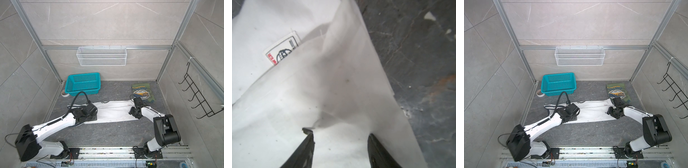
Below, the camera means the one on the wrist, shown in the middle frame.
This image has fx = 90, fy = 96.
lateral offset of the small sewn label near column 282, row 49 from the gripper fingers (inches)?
2.2 to the left

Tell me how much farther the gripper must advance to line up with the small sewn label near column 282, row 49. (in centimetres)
3.2

